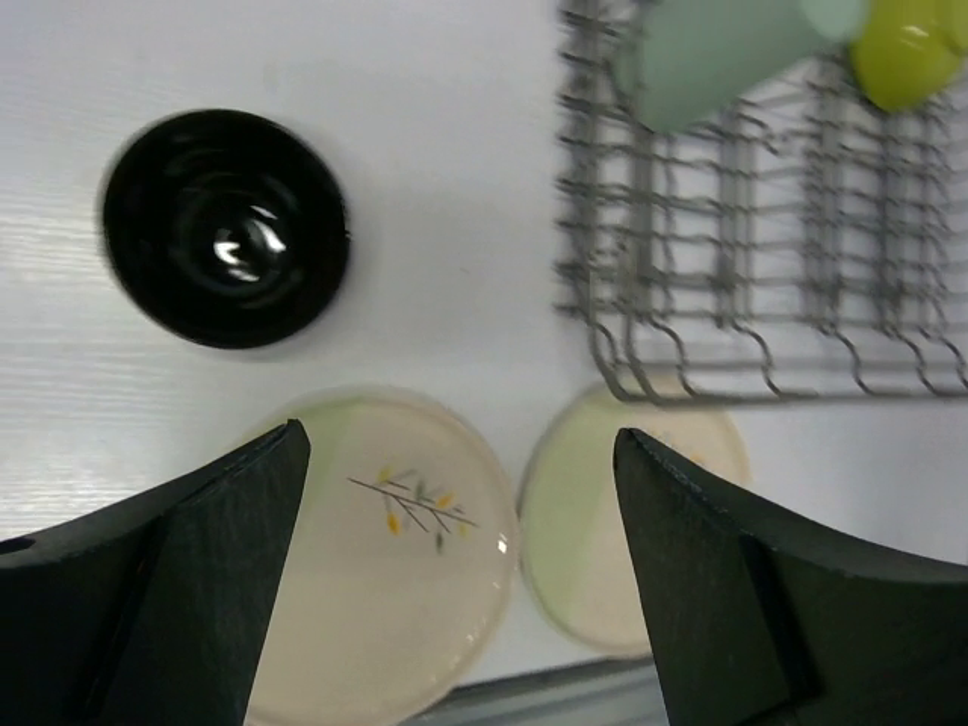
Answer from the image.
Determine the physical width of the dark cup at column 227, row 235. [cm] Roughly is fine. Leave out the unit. 11
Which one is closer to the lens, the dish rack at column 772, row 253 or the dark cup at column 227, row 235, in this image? dark cup
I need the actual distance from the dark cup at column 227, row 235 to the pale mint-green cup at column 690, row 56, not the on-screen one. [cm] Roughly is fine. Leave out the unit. 30
